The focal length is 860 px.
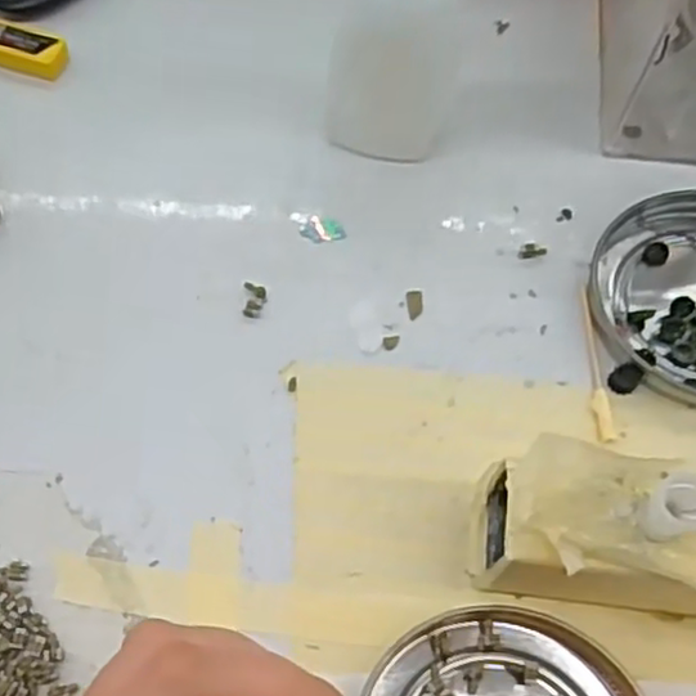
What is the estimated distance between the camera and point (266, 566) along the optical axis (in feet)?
0.821

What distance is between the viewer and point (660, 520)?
0.222 metres

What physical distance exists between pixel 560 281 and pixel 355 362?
0.076m

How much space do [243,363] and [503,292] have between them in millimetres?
92

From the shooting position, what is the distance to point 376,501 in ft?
0.868

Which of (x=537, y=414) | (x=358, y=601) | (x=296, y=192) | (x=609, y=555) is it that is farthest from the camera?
(x=296, y=192)

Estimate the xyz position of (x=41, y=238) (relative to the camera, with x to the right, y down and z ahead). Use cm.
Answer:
(-10.9, -3.9, 30.2)

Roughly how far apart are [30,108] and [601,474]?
9.56 inches

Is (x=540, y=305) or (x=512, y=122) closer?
(x=540, y=305)

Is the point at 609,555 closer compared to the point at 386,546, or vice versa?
the point at 609,555

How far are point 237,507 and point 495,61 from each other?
21.0cm

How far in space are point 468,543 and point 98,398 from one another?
0.126m

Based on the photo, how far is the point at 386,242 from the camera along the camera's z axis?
1.029 feet

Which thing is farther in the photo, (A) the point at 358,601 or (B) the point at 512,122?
(B) the point at 512,122

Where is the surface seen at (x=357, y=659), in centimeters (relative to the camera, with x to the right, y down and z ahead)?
(0.3, 8.9, 23.9)

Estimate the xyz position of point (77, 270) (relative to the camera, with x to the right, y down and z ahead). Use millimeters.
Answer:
(-95, -27, 297)

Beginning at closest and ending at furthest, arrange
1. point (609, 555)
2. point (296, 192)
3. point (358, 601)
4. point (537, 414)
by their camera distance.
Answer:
1. point (609, 555)
2. point (358, 601)
3. point (537, 414)
4. point (296, 192)

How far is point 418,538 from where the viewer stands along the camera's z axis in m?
0.260

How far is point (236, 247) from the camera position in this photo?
12.11 inches

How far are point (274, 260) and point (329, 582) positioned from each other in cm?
11.6

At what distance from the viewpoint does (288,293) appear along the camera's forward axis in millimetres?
298

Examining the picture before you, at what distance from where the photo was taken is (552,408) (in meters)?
0.284

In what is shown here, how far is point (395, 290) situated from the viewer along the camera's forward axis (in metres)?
0.303
